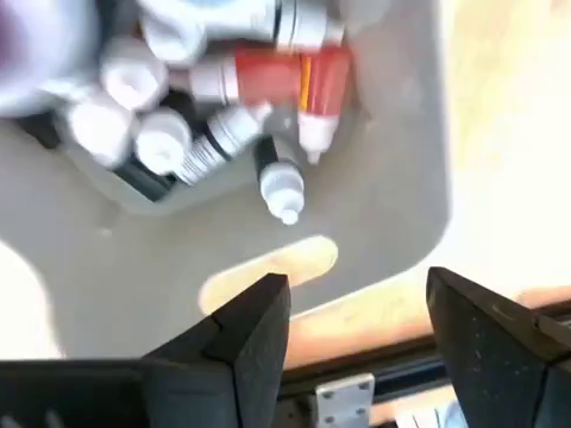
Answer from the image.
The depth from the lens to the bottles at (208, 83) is 147 millimetres.
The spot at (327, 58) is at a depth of 149 millimetres.
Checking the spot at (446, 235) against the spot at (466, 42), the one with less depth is the spot at (466, 42).
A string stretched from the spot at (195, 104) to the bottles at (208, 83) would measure 11 millimetres.
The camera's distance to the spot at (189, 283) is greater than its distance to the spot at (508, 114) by 43 millimetres.
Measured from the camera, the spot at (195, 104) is 153 millimetres away.
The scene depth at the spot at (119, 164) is 153 millimetres.
